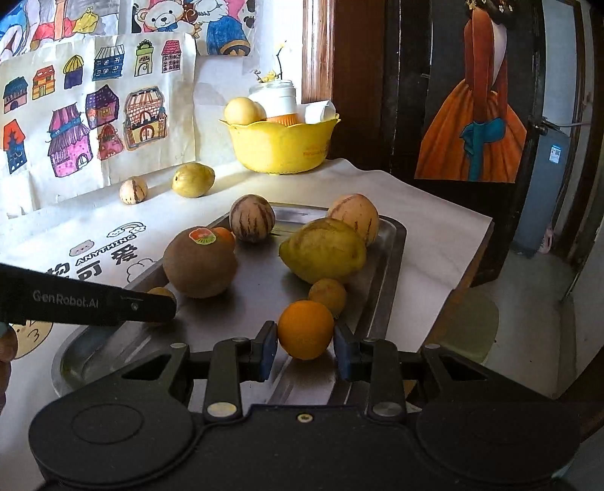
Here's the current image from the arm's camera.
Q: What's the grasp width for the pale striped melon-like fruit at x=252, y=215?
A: 46 millimetres
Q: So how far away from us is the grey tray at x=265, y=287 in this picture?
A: 227 millimetres
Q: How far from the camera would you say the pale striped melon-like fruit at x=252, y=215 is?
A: 269 millimetres
